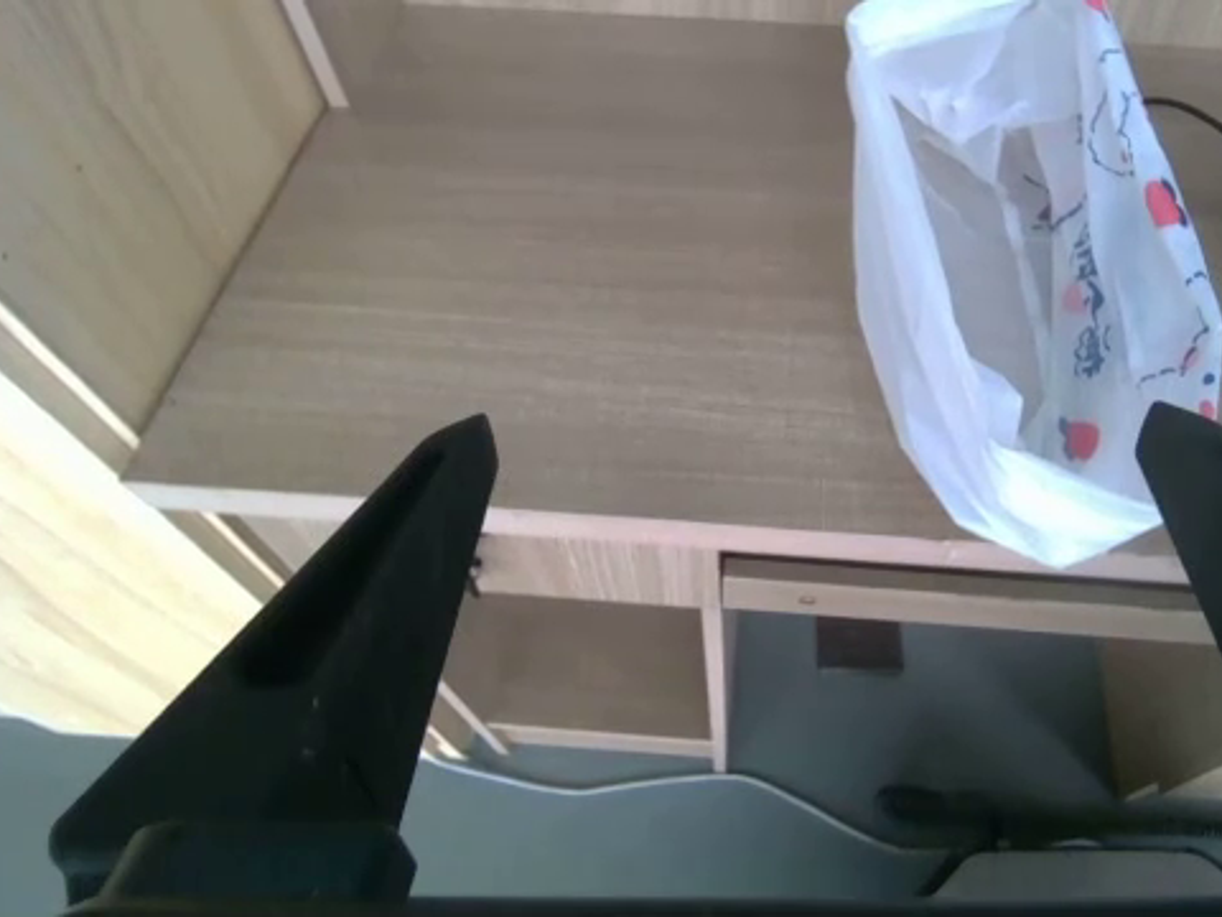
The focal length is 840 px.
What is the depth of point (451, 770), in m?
1.03
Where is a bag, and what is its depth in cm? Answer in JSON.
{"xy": [1032, 284], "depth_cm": 52.7}
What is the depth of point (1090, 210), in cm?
47.8
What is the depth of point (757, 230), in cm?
55.1
